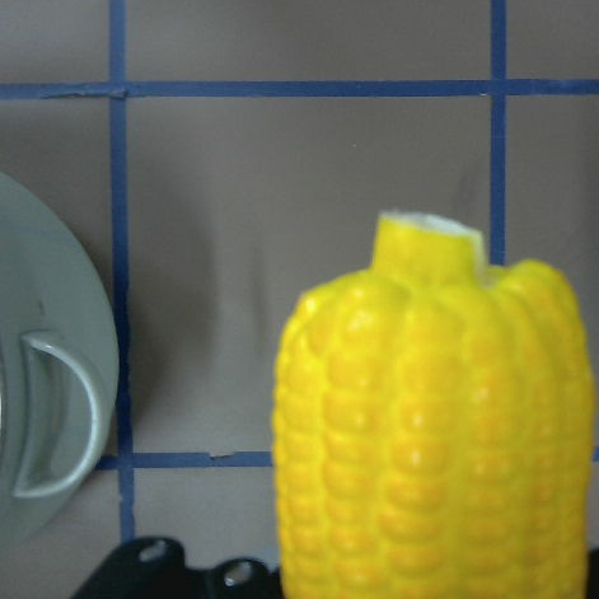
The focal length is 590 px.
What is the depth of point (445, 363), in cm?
10.3
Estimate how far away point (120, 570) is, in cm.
10.8
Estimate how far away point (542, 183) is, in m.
0.376
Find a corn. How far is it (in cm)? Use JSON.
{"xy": [433, 420], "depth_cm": 10.1}
